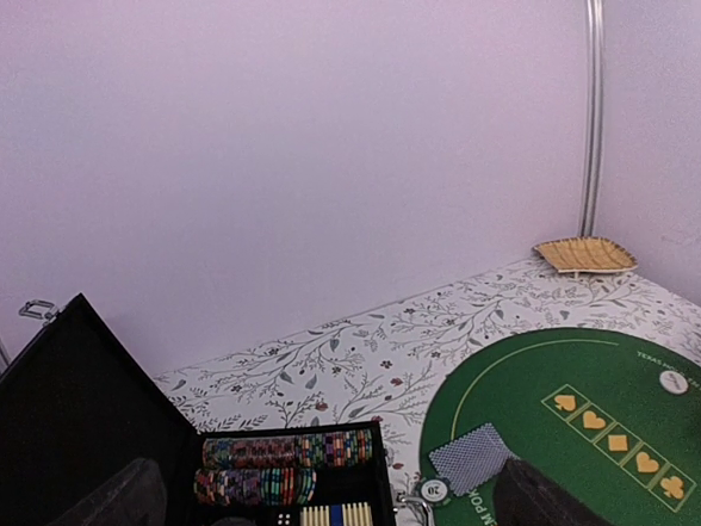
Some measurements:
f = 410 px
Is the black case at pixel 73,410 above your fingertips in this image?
yes
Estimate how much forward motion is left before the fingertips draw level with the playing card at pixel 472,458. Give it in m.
0.207 m
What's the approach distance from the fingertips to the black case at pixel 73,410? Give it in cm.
14.7 cm
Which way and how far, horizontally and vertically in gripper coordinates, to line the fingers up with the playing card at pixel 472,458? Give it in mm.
153 mm to the right, 250 mm down
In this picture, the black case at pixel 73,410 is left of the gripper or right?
left
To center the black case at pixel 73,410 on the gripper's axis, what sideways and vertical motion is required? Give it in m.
0.215 m to the left, 0.134 m down
